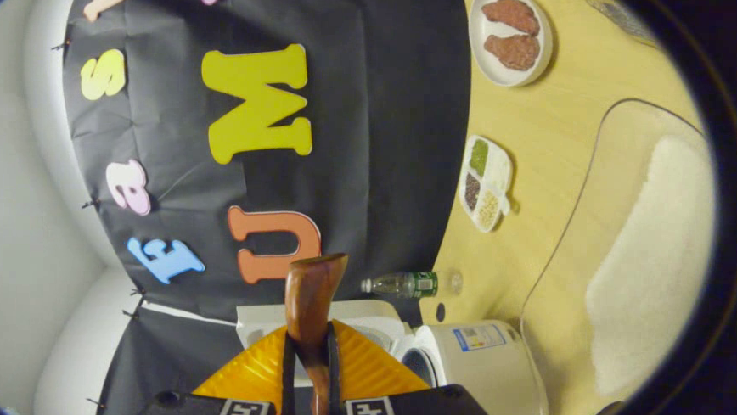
<question>Which is the more distant of the spoon at [310, 311] and the surface at [259, 217]? Reply in plain English.</question>
<answer>Farther: the surface at [259, 217]</answer>
<question>Is the surface at [490, 311] nearer to the camera than the surface at [92, 314], or the other way round? Reply in plain English.</question>
<answer>The surface at [490, 311] is nearer the lens.</answer>
<question>Compute the depth of the surface at [415, 211] in camera coordinates. Round it. Reply in plain English.</question>
<answer>The camera is 79 centimeters from the surface at [415, 211].</answer>
<question>please estimate depth for the surface at [492, 352]
Round it. Reply in plain English.</question>
<answer>About 25 centimeters.</answer>
<question>Which one is less deep in the scene, the surface at [472, 342] or the surface at [384, 328]? Reply in plain English.</question>
<answer>Should be the surface at [472, 342].</answer>
